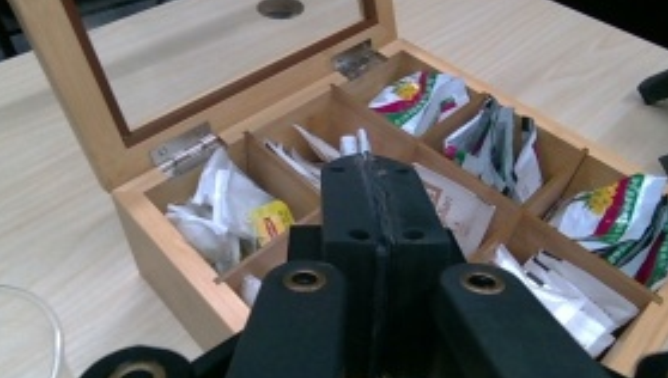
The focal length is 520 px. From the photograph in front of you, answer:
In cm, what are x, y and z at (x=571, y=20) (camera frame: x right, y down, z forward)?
(25.5, -18.2, 55.7)

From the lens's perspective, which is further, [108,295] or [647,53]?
[647,53]

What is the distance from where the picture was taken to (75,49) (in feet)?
0.766

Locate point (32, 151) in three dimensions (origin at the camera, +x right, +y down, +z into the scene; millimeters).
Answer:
(-226, -28, 380)

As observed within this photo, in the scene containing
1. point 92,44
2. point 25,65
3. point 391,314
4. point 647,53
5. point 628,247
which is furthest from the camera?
point 647,53

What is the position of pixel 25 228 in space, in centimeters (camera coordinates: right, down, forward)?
(-20.2, 2.6, 33.2)

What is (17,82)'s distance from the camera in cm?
43.8

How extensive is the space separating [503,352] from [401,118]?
28.4 cm

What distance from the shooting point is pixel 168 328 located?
29.1 centimetres

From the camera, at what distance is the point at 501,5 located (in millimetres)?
572

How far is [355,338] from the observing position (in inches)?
3.33

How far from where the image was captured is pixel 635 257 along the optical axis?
26.0cm

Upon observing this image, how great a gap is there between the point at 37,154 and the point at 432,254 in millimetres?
382

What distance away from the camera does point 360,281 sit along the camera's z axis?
3.26 inches

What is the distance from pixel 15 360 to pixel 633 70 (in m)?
0.536

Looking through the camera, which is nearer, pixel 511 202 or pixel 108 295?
pixel 511 202

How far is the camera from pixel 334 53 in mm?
339

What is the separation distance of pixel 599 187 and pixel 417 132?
109mm

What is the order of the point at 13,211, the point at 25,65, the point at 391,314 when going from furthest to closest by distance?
the point at 25,65 > the point at 13,211 > the point at 391,314

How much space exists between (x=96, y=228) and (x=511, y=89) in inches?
14.06

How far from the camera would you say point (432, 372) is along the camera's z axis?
84mm

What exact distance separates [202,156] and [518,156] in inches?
7.27

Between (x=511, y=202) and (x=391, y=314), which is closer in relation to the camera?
(x=391, y=314)
